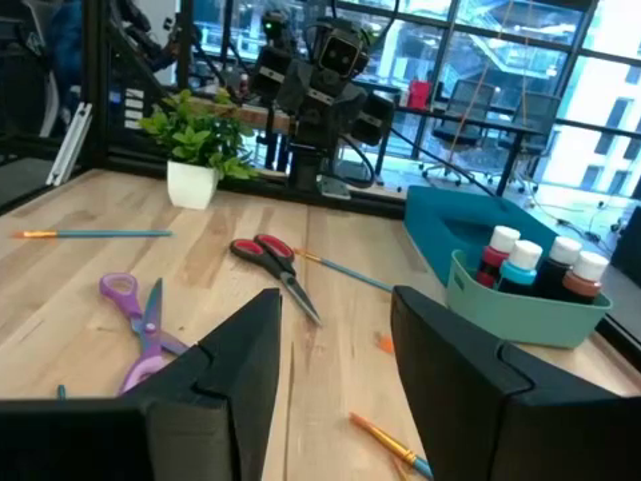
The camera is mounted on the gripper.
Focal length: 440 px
After the wrist spins the camera 180 degrees about its viewing axis, where does the purple scissors appear, right or left?
(a) left
(b) right
(b) right
If this photo were flipped left-to-right, on which side would the purple scissors appear, left or right?
(a) right
(b) left
(a) right
